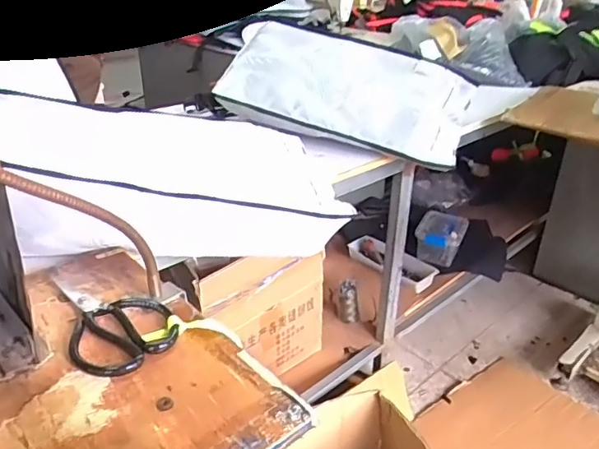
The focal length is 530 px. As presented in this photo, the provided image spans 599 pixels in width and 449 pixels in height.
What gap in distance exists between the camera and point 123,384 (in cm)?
48.4

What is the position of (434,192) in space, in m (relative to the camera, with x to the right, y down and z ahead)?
(0.562, -0.132, 2.200)

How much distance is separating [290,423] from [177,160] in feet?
1.70

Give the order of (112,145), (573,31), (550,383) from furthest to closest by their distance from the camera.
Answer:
(573,31) > (550,383) > (112,145)

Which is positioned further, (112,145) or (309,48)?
(309,48)

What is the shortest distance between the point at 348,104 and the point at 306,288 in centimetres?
44.0

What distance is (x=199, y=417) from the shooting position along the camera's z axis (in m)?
0.45

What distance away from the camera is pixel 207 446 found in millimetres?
425

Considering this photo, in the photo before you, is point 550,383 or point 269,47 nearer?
point 269,47

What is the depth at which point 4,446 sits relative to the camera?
0.42 metres

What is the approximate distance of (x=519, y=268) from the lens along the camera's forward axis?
2.01m

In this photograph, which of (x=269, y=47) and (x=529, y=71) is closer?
(x=269, y=47)

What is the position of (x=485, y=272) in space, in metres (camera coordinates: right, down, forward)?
(0.633, 0.164, 1.790)

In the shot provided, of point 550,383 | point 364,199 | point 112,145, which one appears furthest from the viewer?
point 364,199

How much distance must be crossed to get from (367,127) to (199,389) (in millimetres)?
733

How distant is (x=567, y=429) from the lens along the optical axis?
1.34m

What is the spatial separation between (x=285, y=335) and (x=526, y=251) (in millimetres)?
1143

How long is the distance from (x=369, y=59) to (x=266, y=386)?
93.4 cm

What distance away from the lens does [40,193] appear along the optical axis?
44.0cm

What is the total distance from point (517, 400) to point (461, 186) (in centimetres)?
97.7

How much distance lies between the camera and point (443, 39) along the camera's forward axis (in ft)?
5.94

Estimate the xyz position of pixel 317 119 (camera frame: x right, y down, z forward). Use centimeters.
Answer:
(3.7, -22.1, 111.2)

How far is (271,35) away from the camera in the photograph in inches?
49.62
